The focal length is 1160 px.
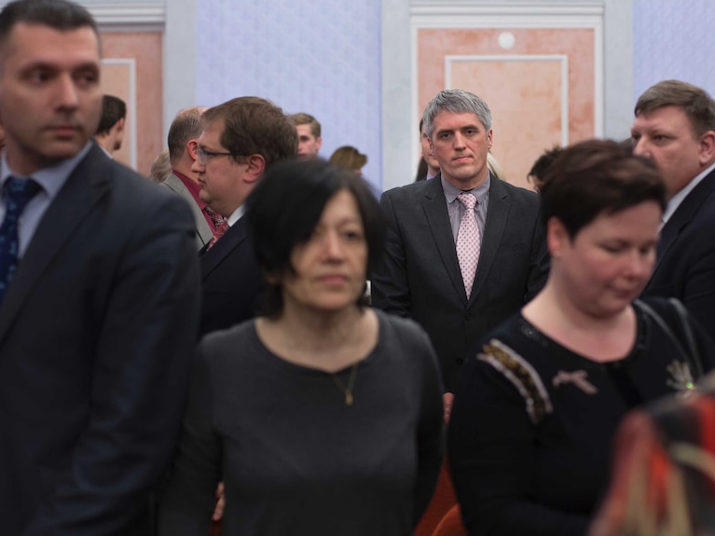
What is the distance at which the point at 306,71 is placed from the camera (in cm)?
802

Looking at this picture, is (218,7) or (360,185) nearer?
(360,185)

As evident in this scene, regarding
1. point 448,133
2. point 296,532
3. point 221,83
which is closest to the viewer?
point 296,532

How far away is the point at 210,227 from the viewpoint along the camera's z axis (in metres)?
4.30

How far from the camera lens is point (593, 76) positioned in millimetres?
8164

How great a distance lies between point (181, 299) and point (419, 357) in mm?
480

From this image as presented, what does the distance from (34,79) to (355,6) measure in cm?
614

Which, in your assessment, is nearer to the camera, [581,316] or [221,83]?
[581,316]

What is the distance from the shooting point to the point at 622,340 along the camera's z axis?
7.14 feet

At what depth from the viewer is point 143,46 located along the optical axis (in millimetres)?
8281

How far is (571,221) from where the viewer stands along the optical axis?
6.95 ft

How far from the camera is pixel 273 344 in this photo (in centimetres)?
218

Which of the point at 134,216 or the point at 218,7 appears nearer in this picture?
the point at 134,216

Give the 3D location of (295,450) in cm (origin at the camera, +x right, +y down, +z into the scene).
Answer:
(-11, 33, 209)

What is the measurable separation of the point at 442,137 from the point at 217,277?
5.53 feet

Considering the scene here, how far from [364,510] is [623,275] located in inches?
24.6

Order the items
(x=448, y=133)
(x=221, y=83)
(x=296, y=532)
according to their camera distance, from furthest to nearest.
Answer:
(x=221, y=83), (x=448, y=133), (x=296, y=532)

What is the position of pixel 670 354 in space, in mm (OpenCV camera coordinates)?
(591, 163, 2190)

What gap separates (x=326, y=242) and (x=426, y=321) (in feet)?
6.40

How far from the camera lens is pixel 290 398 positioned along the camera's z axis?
2.13 metres

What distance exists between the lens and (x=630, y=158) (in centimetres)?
215

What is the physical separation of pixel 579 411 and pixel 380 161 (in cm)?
601

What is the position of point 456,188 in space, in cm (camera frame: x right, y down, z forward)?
(36, -29, 423)
